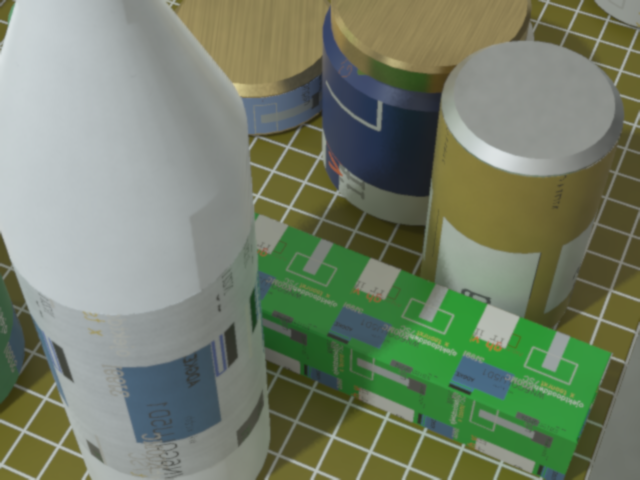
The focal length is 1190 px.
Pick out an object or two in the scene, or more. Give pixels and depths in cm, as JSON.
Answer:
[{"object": "box", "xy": [425, 351], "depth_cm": 46.3}]

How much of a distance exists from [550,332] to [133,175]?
221 mm

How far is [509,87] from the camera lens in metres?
0.432

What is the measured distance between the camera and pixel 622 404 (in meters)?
1.463

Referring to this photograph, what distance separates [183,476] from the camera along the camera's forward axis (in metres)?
0.431

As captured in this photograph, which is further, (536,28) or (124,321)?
(536,28)

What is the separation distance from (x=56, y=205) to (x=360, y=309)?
0.623 feet

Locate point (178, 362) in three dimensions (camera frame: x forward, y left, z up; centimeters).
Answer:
(36.9, 4.4, -3.8)

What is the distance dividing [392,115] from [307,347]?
0.100 metres

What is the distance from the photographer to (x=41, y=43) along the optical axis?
0.942 ft

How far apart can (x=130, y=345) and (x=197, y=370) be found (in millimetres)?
30

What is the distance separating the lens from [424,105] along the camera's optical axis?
18.84 inches

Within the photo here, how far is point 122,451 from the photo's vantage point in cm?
41.6

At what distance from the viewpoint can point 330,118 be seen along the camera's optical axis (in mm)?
523

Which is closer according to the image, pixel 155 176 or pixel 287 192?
pixel 155 176

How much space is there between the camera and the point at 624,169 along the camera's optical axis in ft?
1.862

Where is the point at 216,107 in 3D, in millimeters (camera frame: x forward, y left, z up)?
(319, 28, 36)
